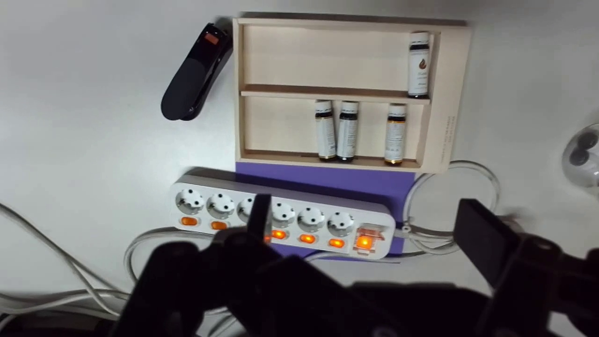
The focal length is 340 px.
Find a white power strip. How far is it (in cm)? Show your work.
Pixel: (321, 223)
Opposite edges: (169, 199), (393, 234)
Apparent span = √((393 − 169)² + (234 − 199)²) = 227 px
True span ≈ 31.2 cm
Distance from the camera = focal length × true span / apparent span = 340 × 31.2 / 227 = 46.7 cm
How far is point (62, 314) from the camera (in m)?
0.569
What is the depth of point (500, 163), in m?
0.489
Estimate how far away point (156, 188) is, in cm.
50.6
